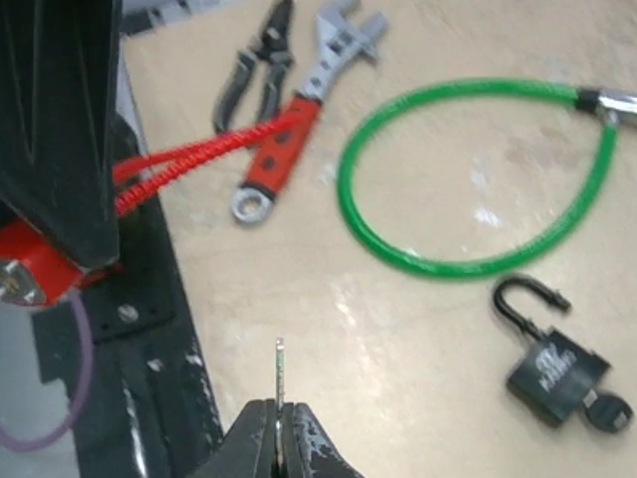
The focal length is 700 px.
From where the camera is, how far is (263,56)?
0.668 m

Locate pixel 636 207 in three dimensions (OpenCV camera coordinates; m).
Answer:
(0.246, -0.023, 0.553)

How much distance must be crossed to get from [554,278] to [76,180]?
1.382ft

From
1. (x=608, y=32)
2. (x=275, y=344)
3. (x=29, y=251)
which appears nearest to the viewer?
(x=29, y=251)

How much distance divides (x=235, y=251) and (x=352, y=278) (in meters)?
0.101

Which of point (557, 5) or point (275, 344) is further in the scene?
point (557, 5)

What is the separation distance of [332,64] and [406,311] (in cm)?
24.6

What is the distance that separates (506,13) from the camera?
665 mm

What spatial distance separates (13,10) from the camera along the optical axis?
17.6 cm

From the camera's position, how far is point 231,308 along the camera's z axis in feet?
1.809

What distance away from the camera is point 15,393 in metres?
0.530

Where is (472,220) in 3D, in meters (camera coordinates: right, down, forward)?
(0.122, -0.014, 0.565)

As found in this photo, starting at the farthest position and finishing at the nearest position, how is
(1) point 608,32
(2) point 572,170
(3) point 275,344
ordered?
1. (1) point 608,32
2. (2) point 572,170
3. (3) point 275,344

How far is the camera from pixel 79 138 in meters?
0.194

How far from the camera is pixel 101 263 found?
199 millimetres

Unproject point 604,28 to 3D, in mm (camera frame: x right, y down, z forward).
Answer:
(252, -185, 642)

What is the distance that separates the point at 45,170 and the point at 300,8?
55.5 centimetres

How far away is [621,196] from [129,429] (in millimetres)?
420

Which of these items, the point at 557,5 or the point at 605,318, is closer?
the point at 605,318

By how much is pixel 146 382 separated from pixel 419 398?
206 mm

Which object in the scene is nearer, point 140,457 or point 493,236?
point 140,457

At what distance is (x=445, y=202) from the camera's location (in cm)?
57.6

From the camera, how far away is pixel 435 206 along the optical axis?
57.5 cm
